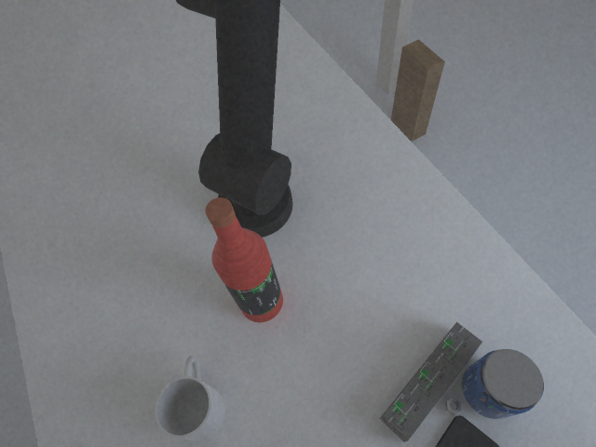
Q: Tell me the distance between the bottle at [244, 264] and the box at [430, 382]. Write numbers in words.
A: three hundred twenty millimetres
Q: Tell me the distance between the spot at [123, 437] and the spot at [440, 345]. Write numbers in words.
A: four hundred ninety-six millimetres
Q: Tell me the distance between the spot at [528, 153] and the jar at [503, 384]. Write numbers in words.
A: one thousand five hundred seventy-five millimetres
Q: Tell me the distance between the spot at [312, 338] and the spot at [232, 236]. Write numbers in words.
A: two hundred seventy-eight millimetres
Q: Tell me the distance between the spot at [513, 402] and the spot at [416, 374]. Write numbers in words.
A: one hundred twenty-seven millimetres
Q: Estimate the camera's range to the jar at [503, 384]. Write numbers in words.
A: five hundred thirty-two millimetres
Q: Camera-to-spot at [528, 153] range? Write numbers in words.
A: one thousand eight hundred nineteen millimetres
Q: Let me know the depth of the bottle at [244, 264]. Write numbers in words.
A: five hundred twenty-five millimetres
